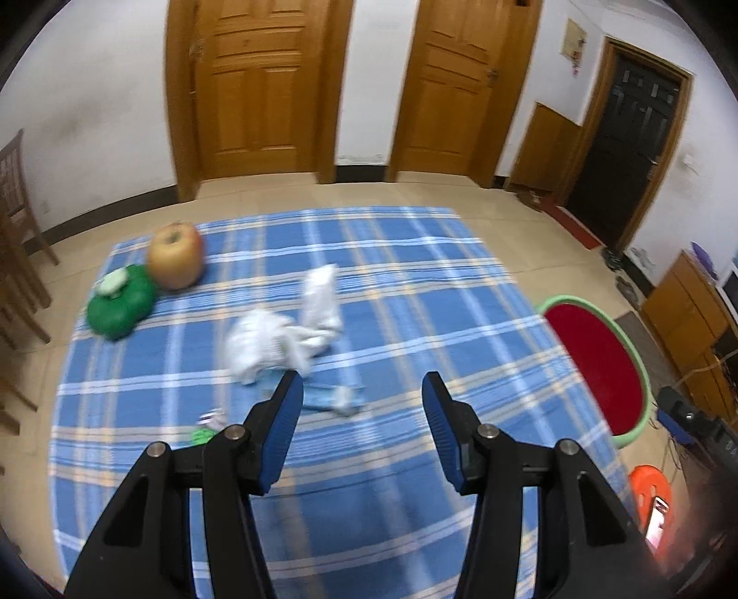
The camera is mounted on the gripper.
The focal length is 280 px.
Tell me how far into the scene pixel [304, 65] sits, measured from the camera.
120.3 cm.
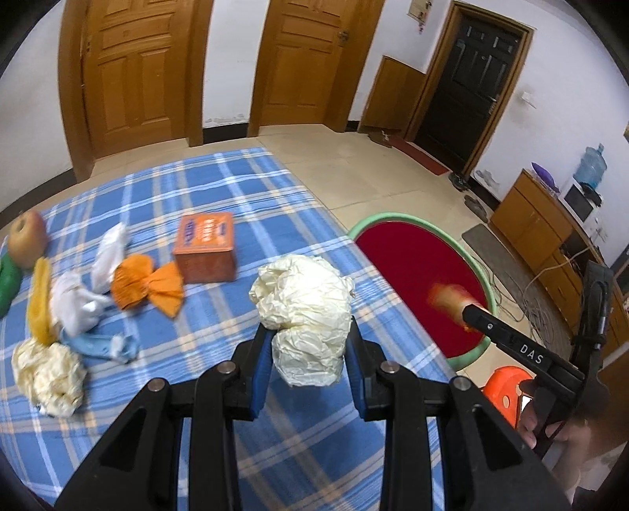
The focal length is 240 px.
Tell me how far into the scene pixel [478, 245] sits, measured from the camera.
135.0 cm.
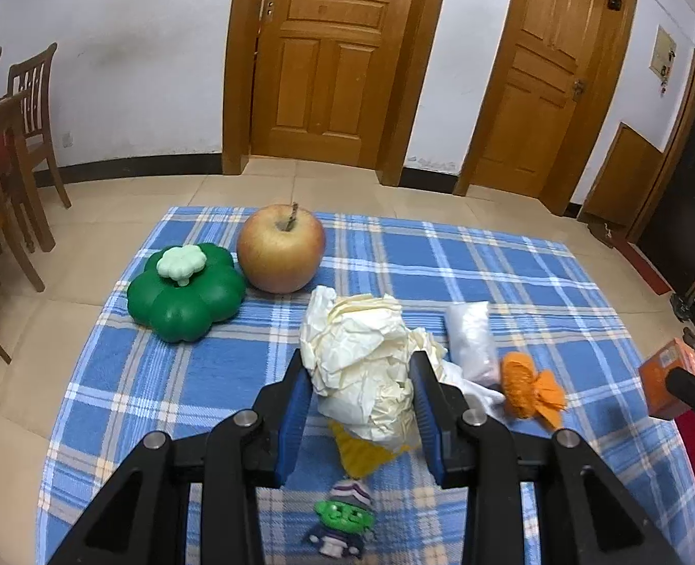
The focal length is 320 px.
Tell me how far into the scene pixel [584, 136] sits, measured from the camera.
155.2 cm.
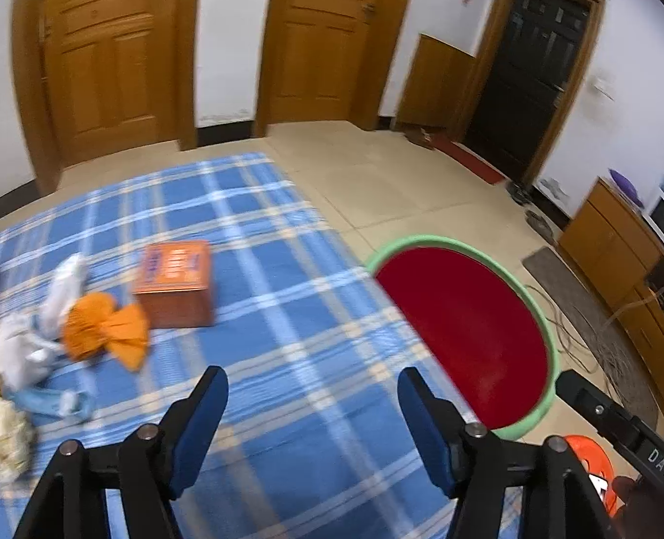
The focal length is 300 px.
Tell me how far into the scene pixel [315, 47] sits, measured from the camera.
161.2 cm.
